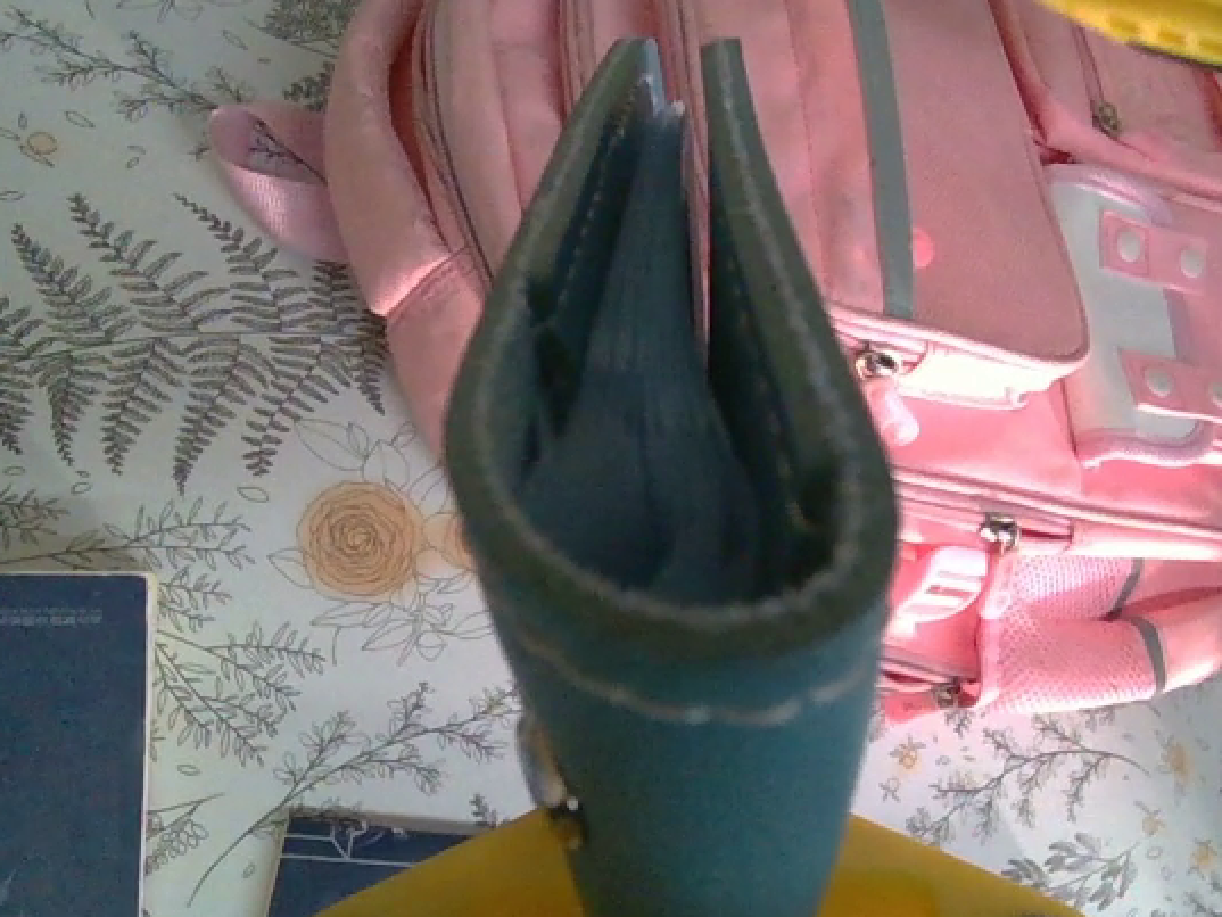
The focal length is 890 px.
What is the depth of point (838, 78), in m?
0.265
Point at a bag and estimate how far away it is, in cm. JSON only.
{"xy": [1043, 215], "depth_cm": 29.5}
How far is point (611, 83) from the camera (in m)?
0.082
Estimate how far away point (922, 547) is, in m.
0.298
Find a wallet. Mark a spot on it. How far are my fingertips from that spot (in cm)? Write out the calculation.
Where the fingertips would meet: pixel (691, 826), depth ~ 9.4 cm
Wallet: pixel (670, 472), depth ~ 7.5 cm
Ahead = object depth - fingertip depth = 7.5 - 9.4 = -1.9 cm
Right of the fingertips ~ -0.2 cm
Down from the fingertips ~ -3.7 cm
Straight-line distance = sqrt(ahead**2 + right**2 + down**2) = sqrt((-1.9)**2 + (-0.2)**2 + (-3.7)**2) = 4.2 cm
